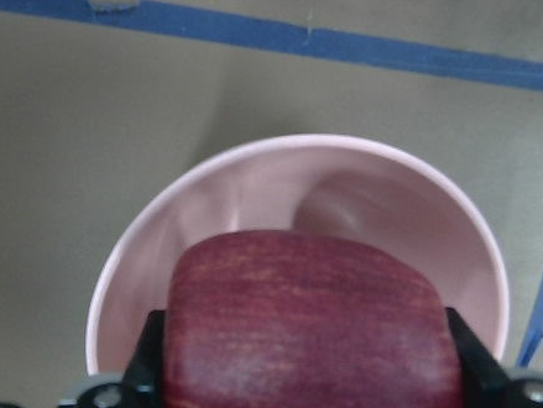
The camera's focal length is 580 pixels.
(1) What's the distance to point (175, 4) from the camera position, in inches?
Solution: The camera is 7.1 in from point (175, 4).
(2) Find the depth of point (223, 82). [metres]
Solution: 0.191 m.
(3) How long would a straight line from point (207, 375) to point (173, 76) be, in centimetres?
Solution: About 10.7 cm apart.
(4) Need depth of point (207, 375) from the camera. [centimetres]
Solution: Roughly 11.5 cm.
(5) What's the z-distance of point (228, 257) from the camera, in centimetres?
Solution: About 13.7 cm from the camera.
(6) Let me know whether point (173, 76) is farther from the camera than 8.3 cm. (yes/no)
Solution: Yes
